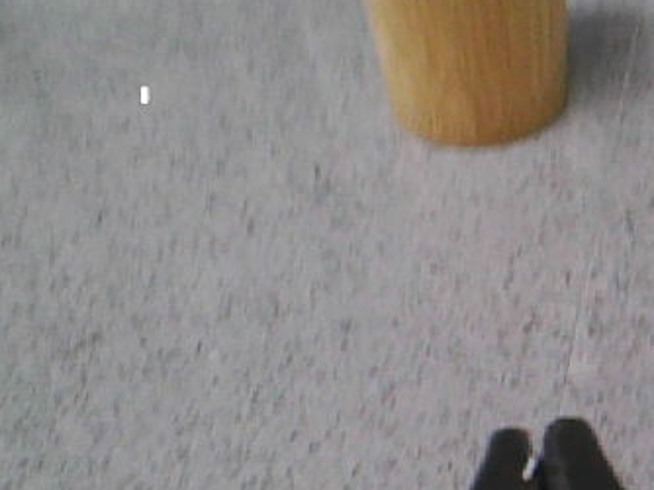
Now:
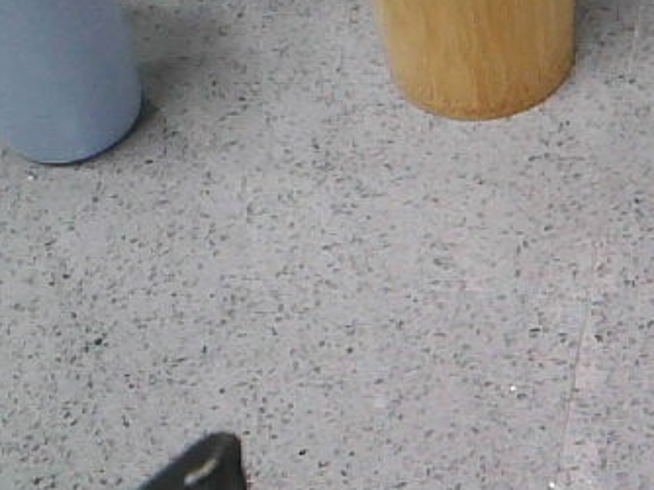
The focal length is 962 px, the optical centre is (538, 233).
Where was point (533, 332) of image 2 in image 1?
[526, 328]
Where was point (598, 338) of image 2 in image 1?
[590, 333]
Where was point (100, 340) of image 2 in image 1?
[97, 336]
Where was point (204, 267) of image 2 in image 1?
[203, 273]
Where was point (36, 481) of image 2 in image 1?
[23, 461]
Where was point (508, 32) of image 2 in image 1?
[504, 57]
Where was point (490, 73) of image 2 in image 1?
[487, 99]
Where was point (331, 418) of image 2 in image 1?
[323, 404]
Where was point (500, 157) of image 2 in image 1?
[496, 180]
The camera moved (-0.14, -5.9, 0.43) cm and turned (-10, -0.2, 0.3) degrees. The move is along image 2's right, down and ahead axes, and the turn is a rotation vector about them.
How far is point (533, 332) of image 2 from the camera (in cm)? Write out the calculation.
Match in image 1: (526, 328)
Lens distortion: small
Corrected for the turn = (526, 328) rotated by (10, 0.2, -0.3) degrees = (529, 160)
Shift in y = 160 - 332 = -172 px
Pixels from centre = 160 - 233 = -73 px
Depth = (focal length * move down - pixels from centre * move ahead) / shift = (962 * (-5.9) - (-73) * 0.43) / (-172) = (-5675.8 - (-31.39)) / (-172) = -5644.41 / (-172) = 32.8 cm
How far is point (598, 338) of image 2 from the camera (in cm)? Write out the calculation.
Match in image 1: (590, 333)
Lens distortion: small
Corrected for the turn = (590, 333) rotated by (10, 0.2, -0.3) degrees = (593, 164)
Shift in y = 164 - 338 = -174 px
Pixels from centre = 164 - 233 = -69 px
Depth = (focal length * move down - pixels from centre * move ahead) / shift = (962 * (-5.9) - (-69) * 0.43) / (-174) = (-5675.8 - (-29.67)) / (-174) = -5646.13 / (-174) = 32.4 cm
